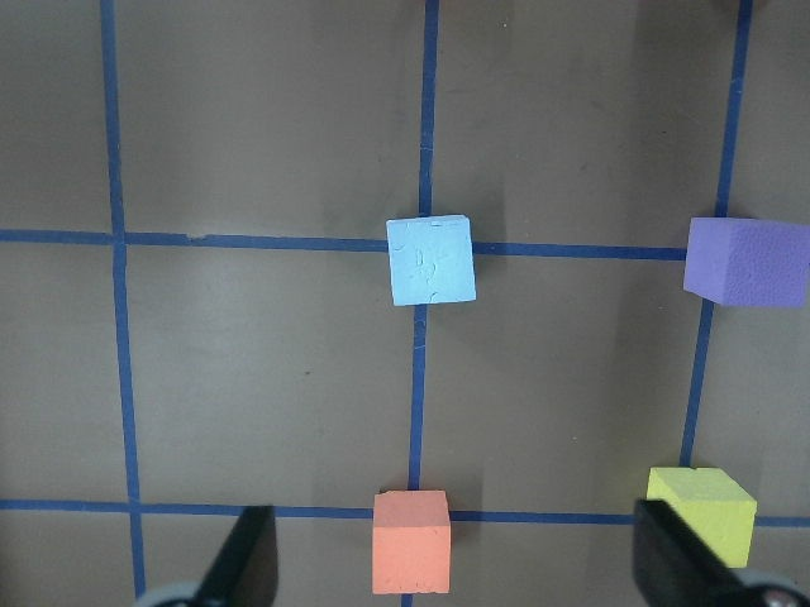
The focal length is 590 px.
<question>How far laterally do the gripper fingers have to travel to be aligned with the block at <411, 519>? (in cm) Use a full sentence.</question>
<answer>Relative to the jaws, the side-to-side position of the block at <411, 519> is 1 centimeter left.</answer>
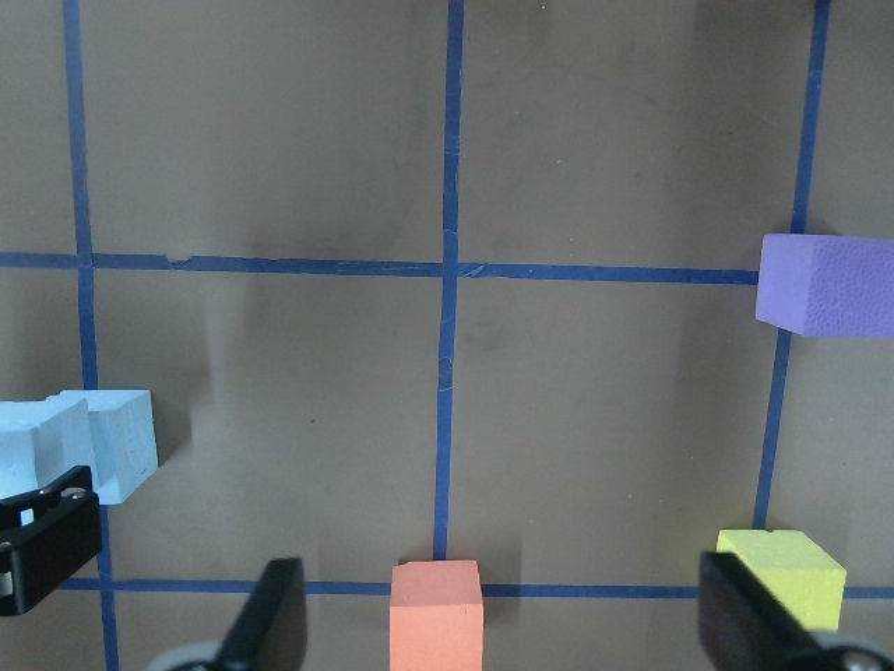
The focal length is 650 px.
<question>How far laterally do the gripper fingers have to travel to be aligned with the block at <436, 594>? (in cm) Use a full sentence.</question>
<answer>Relative to the jaws, the side-to-side position of the block at <436, 594> is 2 centimeters left.</answer>
